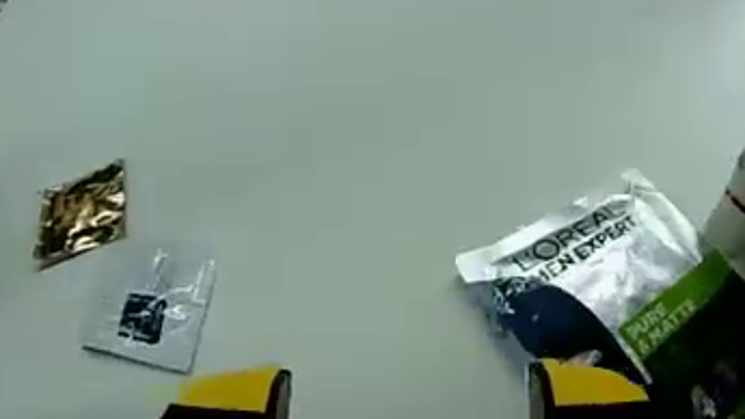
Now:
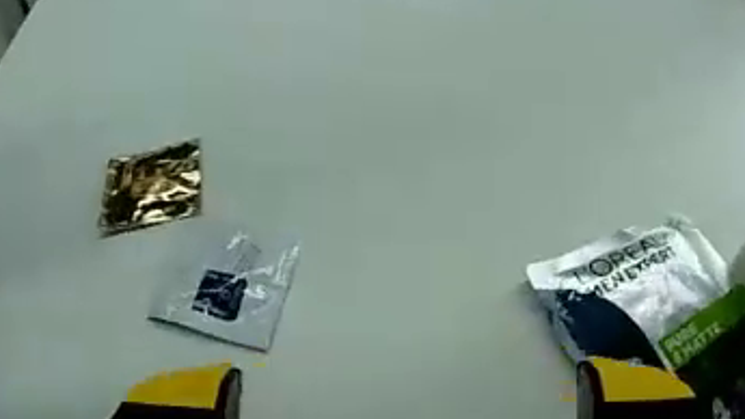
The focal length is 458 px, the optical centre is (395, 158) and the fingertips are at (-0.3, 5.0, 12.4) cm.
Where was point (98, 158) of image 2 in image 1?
[36, 191]
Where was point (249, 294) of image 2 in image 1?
[168, 315]
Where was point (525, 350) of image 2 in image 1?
[466, 350]
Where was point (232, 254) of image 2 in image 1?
[153, 275]
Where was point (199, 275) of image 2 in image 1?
[123, 299]
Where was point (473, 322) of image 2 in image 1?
[402, 325]
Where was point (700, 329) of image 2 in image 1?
[670, 309]
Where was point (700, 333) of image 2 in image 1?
[671, 314]
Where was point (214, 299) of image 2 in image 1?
[138, 322]
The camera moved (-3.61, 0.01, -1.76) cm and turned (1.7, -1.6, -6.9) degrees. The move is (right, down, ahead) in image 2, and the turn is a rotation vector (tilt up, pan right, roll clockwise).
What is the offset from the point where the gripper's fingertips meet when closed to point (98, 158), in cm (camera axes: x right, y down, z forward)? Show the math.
Match in image 1: (36, 191)
Lens distortion: too large to triangulate
Depth by eye ≈ 25.9 cm
Right of the camera ≈ -19.8 cm
Down from the camera ≈ 0.0 cm
Offset = (right, down, depth) - fingertips = (-19.8, 0.0, 25.9) - (-0.3, 5.0, 12.4) = (-19.5, -5.0, 13.5) cm
Would the fingertips close on that exact spot? no
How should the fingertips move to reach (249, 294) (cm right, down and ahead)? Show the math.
Match in image 1: (168, 315)
Lens distortion: too large to triangulate
Depth by eye ≈ 19.8 cm
Right of the camera ≈ -6.8 cm
Down from the camera ≈ 6.3 cm
Offset = (right, down, depth) - fingertips = (-6.8, 6.3, 19.8) - (-0.3, 5.0, 12.4) = (-6.5, 1.3, 7.4) cm
Would the fingertips close on that exact spot? no
